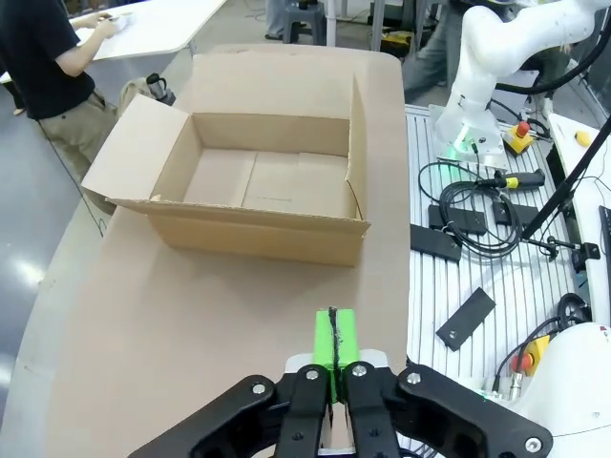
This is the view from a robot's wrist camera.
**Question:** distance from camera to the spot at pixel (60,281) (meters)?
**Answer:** ~1.530 m

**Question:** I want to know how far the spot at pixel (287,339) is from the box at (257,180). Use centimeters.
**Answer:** ~32.4 cm

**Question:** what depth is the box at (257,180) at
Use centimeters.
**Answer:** ~69.0 cm

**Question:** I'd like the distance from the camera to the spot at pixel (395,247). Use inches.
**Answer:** ~24.0 in

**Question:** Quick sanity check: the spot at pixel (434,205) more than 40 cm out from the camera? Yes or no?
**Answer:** yes

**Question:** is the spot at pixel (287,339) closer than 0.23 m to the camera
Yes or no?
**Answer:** no

